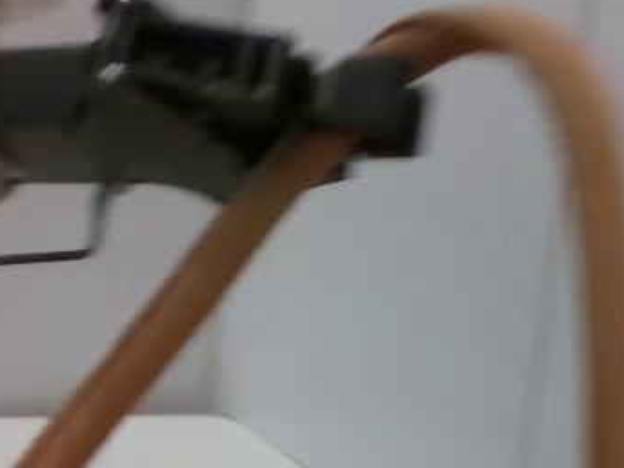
[request] How far away from the viewer does the spot at (299, 290) sit? Measure in metres. Tell me briefly.
[reply] Maybe 0.898 m.
[request] Depth of the spot at (408, 190) from the viewer? Measure in metres. Tell me briefly.
[reply] 0.773 m from the camera.
[request] the depth at the spot at (79, 230)? Measure in metres. Tell me briefly.
[reply] I'd estimate 0.939 m.
[request] which one closer to camera, the spot at (217, 341) or the spot at (324, 295)? Tell me briefly.
[reply] The closer one is the spot at (324, 295).
[request] Range to the spot at (293, 401)? Measure in metres. Tell me briefly.
[reply] Roughly 0.901 m.
[request] Camera distance of the spot at (524, 235)? Measure in metres. Tell me briefly.
[reply] About 0.667 m from the camera.
[request] What's the distance between the spot at (524, 235) and the spot at (324, 295)? Measure in metres. Tell me briefly.
[reply] I'd say 0.232 m.
